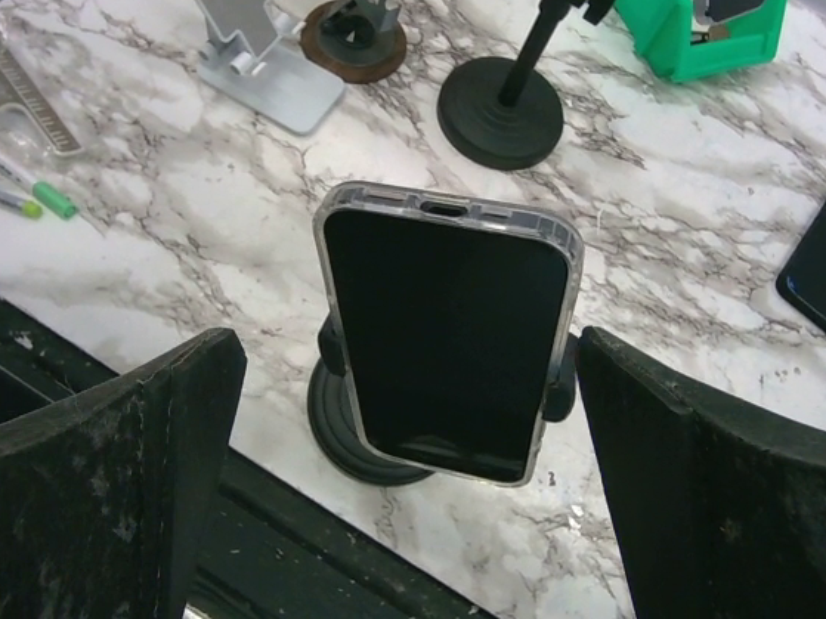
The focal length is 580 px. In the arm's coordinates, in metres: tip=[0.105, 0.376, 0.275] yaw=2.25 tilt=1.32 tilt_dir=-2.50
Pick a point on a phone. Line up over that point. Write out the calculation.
Phone: at (451, 290)
Going straight down, the gripper lands at: (383, 410)
Gap right in the image ≈ 0.015 m
Gap up in the image ≈ 0.020 m
Image right, in the arm's axes = (cos(yaw), sin(yaw)) = (cos(2.25), sin(2.25)) = (-0.628, 0.778)
Image up, in the arm's axes = (-sin(yaw), cos(yaw)) = (-0.778, -0.628)
Move = gap right × image right + gap up × image up = 0.015 × (-0.628, 0.778) + 0.020 × (-0.778, -0.628) = (-0.025, -0.001) m
Goal = tip + move = (0.105, 0.376) + (-0.025, -0.001) = (0.080, 0.375) m
Distance to move = √((-0.025)² + (-0.001)²) = 0.025 m
Lined up before moving (within 0.02 m)? 0.025 ≥ 0.02, so no
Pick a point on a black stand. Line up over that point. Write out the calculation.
Black stand: at (504, 127)
Going straight down, the gripper lands at: (383, 410)
Gap right in the image ≈ 0.104 m
Gap up in the image ≈ 0.269 m
Image right, in the arm's axes = (cos(yaw), sin(yaw)) = (cos(2.25), sin(2.25)) = (-0.628, 0.778)
Image up, in the arm's axes = (-sin(yaw), cos(yaw)) = (-0.778, -0.628)
Move = gap right × image right + gap up × image up = 0.104 × (-0.628, 0.778) + 0.269 × (-0.778, -0.628) = (-0.275, -0.088) m
Goal = tip + move = (0.105, 0.376) + (-0.275, -0.088) = (-0.170, 0.288) m
Distance to move = √((-0.275)² + (-0.088)²) = 0.289 m
Lined up before moving (within 0.02 m)? 0.289 ≥ 0.02, so no
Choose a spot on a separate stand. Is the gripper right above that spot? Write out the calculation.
Separate stand: at (248, 64)
Going straight down, the gripper lands at: (383, 410)
Gap right in the image ≈ -0.101 m
Gap up in the image ≈ 0.279 m
Image right, in the arm's axes = (cos(yaw), sin(yaw)) = (cos(2.25), sin(2.25)) = (-0.628, 0.778)
Image up, in the arm's axes = (-sin(yaw), cos(yaw)) = (-0.778, -0.628)
Move = gap right × image right + gap up × image up = -0.101 × (-0.628, 0.778) + 0.279 × (-0.778, -0.628) = (-0.154, -0.254) m
Goal = tip + move = (0.105, 0.376) + (-0.154, -0.254) = (-0.049, 0.122) m
Distance to move = √((-0.154)² + (-0.254)²) = 0.297 m
Lined up (within 0.02 m)? 0.297 ≥ 0.02, so no
